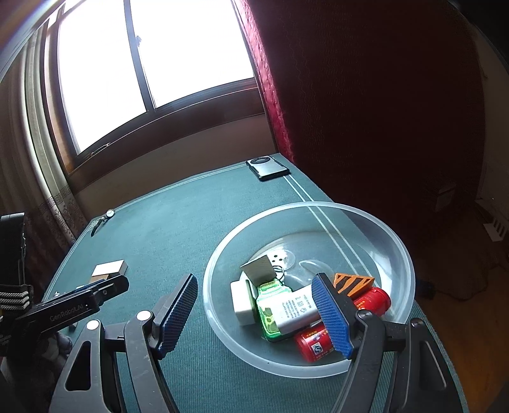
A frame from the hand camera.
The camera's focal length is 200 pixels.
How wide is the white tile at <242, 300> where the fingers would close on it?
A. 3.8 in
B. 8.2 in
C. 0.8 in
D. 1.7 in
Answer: C
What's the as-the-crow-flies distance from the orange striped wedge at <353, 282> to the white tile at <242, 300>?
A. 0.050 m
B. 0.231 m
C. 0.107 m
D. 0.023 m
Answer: C
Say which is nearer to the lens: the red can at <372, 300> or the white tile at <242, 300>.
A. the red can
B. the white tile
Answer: A
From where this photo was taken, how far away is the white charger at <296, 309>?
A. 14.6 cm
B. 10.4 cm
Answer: A
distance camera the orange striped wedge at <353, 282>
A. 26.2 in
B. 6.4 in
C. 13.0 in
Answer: B
